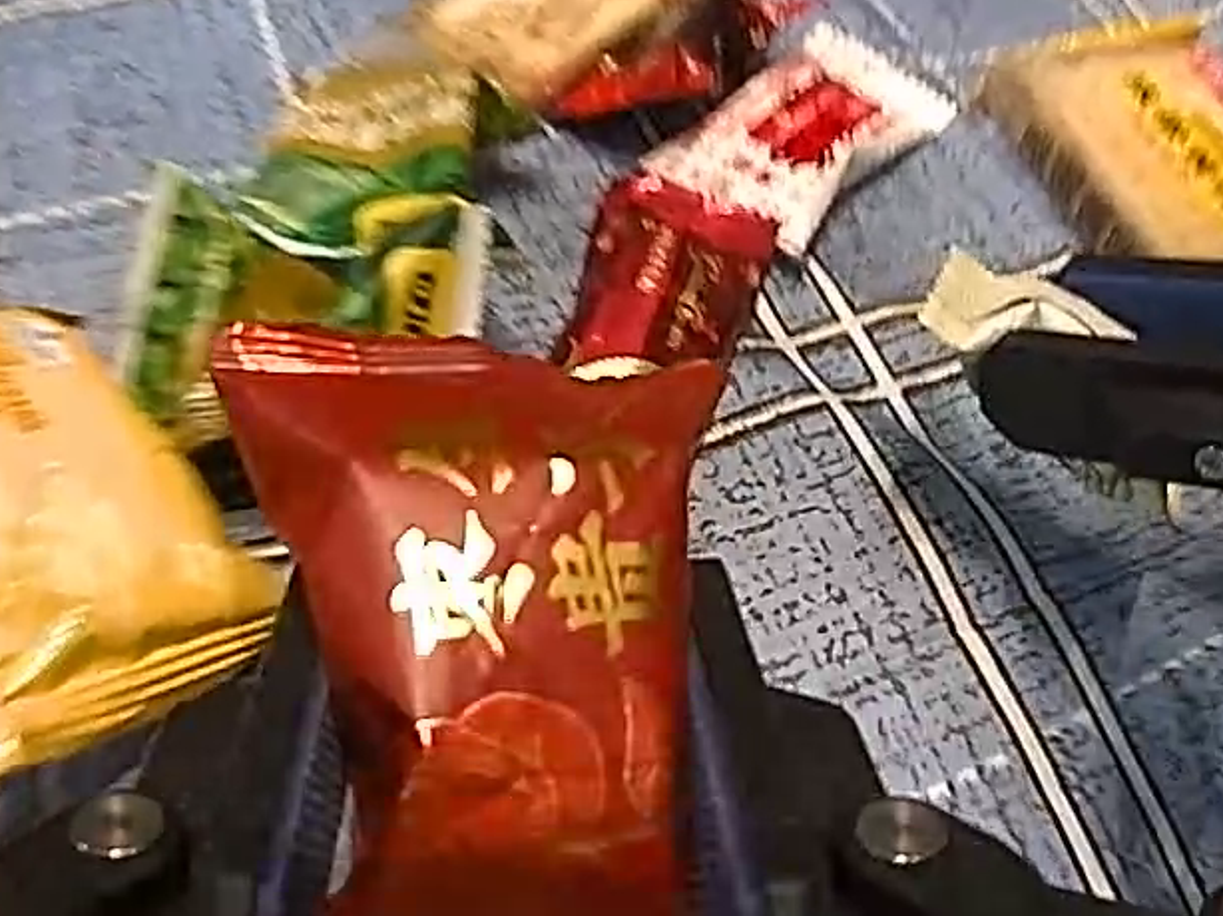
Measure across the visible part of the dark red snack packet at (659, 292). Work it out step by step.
Physical span ≈ 3.1 cm
Opposite edges: (584, 267), (744, 321)
Apparent span = √((744 - 584)² + (321 - 267)²) = 169 px
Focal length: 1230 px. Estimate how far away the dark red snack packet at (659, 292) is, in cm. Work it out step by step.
Distance from the camera = focal length · physical span / apparent span = 1230 · 3.1 / 169 = 22.6 cm
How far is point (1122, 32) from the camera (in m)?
0.281
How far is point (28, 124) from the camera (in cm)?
24.8
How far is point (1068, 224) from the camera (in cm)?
25.0
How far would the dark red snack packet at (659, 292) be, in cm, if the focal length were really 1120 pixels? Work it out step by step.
Distance from the camera = focal length · physical span / apparent span = 1120 · 3.1 / 169 = 20.5 cm
